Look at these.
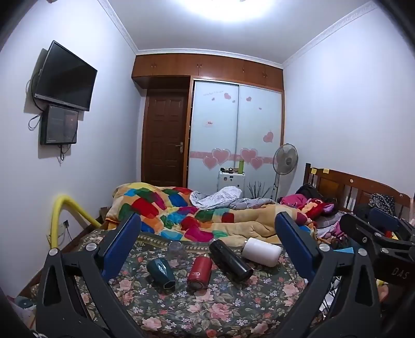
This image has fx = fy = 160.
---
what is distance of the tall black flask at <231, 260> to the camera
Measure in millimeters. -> about 441 mm
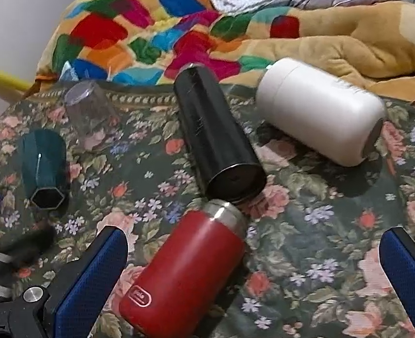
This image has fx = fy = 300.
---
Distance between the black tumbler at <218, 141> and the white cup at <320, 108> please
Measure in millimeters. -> about 103 mm
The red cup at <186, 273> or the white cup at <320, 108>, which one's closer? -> the red cup
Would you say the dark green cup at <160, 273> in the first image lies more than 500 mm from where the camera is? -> nope
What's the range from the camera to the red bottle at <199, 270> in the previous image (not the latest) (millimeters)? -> about 391 mm
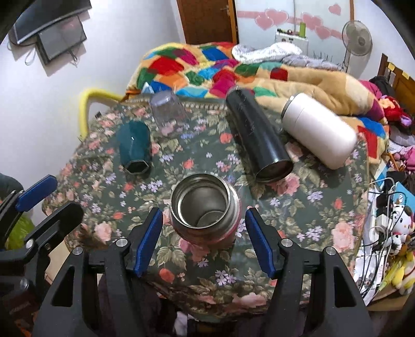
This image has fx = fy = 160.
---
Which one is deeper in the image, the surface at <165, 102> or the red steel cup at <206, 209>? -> the surface at <165, 102>
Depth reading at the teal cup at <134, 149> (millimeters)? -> about 257 mm
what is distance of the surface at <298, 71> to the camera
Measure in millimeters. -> about 484 mm
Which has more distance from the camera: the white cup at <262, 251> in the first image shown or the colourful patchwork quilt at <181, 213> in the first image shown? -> the colourful patchwork quilt
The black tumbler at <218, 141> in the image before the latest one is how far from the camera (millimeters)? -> about 281 mm
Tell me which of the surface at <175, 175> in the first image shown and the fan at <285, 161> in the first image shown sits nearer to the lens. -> the fan at <285, 161> in the first image shown
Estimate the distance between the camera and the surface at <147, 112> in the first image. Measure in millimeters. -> about 2764 mm
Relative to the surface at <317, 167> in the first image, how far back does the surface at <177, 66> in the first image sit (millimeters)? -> about 588 mm
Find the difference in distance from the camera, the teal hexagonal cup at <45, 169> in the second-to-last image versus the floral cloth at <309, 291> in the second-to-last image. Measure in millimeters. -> about 91 mm
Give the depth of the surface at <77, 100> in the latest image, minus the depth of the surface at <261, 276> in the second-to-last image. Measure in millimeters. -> 629 mm
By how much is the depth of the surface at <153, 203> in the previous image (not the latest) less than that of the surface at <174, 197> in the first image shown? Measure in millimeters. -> 876 mm
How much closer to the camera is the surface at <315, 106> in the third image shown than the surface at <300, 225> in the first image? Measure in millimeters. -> 654 mm
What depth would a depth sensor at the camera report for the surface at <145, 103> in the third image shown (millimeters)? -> about 565 mm
